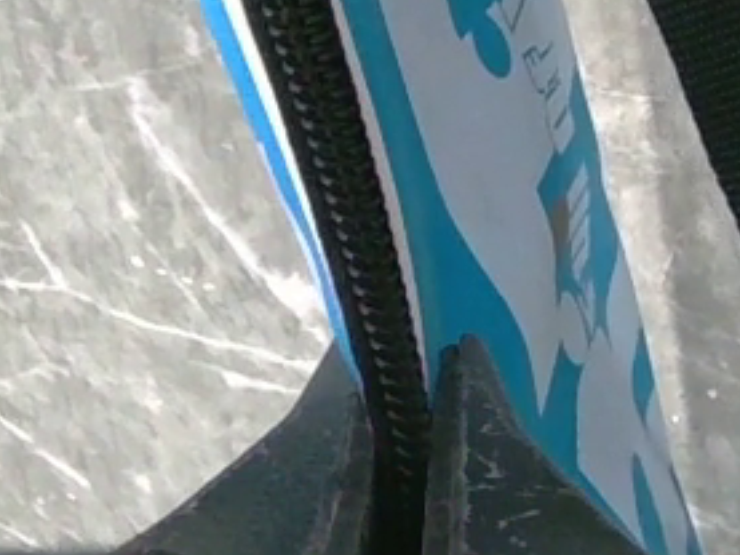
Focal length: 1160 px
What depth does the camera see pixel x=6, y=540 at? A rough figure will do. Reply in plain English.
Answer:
Close to 0.50 meters.
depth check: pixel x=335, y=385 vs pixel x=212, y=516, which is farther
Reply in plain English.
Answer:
Pixel x=335, y=385 is the more distant one.
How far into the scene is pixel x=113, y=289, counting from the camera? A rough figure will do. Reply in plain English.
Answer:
Looks like 0.44 meters.
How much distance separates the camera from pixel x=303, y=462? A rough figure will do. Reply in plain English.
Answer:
Pixel x=303, y=462 sits about 0.10 meters away.
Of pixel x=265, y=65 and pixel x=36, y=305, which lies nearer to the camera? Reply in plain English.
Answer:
Pixel x=265, y=65, it seems.
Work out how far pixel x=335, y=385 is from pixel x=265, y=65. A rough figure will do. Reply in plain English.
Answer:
0.04 meters
